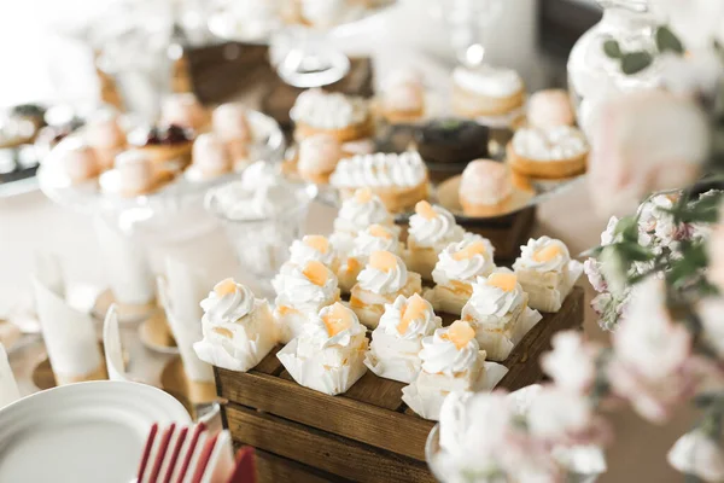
**Question:** Would you mind estimating how wide the small round cake at 484,187 is?
1: 3.1 centimetres
2: 5.3 centimetres
**Answer:** 2

**Question:** For a two-finger grasp, how wide is the glazed pastry at 449,370?
1: 3.2 centimetres
2: 1.5 centimetres
3: 4.6 centimetres
4: 2.2 centimetres
**Answer:** 3

**Question:** please estimate depth for the round pastry with cream at 384,178
1: 113.4 centimetres
2: 208.6 centimetres
**Answer:** 1

**Question:** How wide does the hand have to open to take the cream puff pastry at 235,327?
1: 4.9 centimetres
2: 7.2 centimetres
**Answer:** 1

**Question:** Work out how far the small round cake at 484,187 is from the camera's viewpoint.
1: 108.7 centimetres
2: 66.3 centimetres
3: 40.5 centimetres
4: 24.7 centimetres
**Answer:** 1

